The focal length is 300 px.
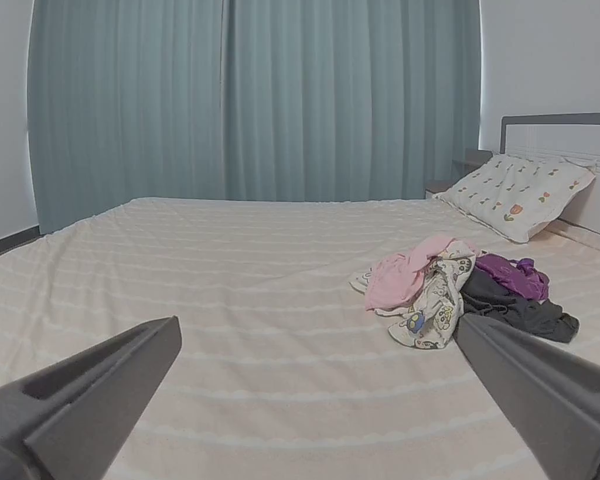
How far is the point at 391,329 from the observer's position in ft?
1.806

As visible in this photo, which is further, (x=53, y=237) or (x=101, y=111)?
(x=101, y=111)

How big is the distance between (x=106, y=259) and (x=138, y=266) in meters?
0.133

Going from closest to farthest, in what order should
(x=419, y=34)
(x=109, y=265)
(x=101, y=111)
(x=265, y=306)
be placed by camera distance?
(x=265, y=306) → (x=109, y=265) → (x=419, y=34) → (x=101, y=111)

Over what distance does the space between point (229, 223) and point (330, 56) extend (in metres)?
1.176

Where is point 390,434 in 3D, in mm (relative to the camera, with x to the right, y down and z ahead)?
(110, 254, 359)

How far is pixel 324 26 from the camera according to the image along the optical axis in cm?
152.1

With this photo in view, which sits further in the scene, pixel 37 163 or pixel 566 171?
pixel 37 163

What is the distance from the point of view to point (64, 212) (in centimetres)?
209.2

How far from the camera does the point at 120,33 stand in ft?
5.210

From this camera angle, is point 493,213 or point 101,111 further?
point 101,111

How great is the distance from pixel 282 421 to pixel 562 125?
1393 millimetres

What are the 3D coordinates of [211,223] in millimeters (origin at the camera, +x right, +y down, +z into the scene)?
(-360, -62, 1220)

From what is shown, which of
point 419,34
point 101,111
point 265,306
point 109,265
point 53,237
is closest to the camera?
point 265,306

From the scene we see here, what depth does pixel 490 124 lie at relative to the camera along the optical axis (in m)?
1.513

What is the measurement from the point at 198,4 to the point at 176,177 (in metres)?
1.140

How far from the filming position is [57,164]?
1.956 metres

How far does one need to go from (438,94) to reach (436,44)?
0.317 meters

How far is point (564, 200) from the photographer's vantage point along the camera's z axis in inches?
32.65

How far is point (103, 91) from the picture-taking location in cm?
174.0

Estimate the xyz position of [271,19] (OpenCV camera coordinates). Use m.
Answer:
(-0.191, -1.318, 1.524)

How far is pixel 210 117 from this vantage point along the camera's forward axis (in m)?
1.753

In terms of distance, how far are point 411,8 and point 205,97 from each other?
1418mm
